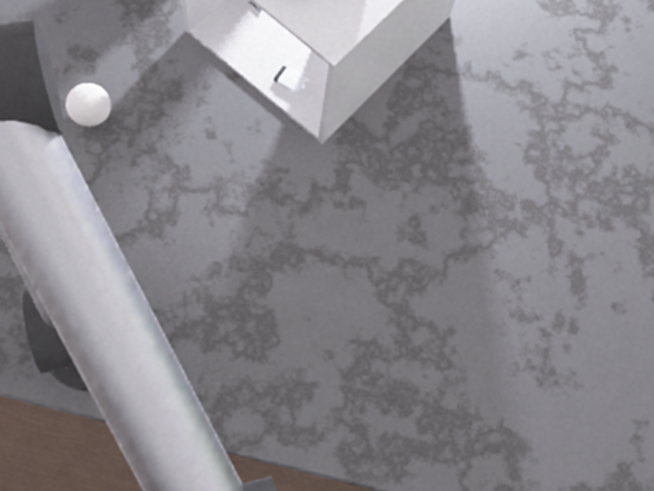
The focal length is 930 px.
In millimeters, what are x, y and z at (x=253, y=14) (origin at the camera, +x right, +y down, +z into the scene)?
(-107, -337, 1361)

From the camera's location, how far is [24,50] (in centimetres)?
74.7

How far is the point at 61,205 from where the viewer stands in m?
0.770

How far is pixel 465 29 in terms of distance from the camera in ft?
4.558

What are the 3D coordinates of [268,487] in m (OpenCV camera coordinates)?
(-0.051, 0.213, 0.837)

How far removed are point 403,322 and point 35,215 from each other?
59.0 cm

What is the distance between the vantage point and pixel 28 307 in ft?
3.478

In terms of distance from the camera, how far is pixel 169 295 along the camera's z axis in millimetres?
1225

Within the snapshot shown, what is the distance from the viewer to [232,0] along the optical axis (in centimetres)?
136.5

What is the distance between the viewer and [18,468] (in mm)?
1953

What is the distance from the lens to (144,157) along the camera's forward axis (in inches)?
50.57

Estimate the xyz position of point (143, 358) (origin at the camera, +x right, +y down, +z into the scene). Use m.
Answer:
(-0.151, 0.093, 0.790)

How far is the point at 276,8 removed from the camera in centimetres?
112.3
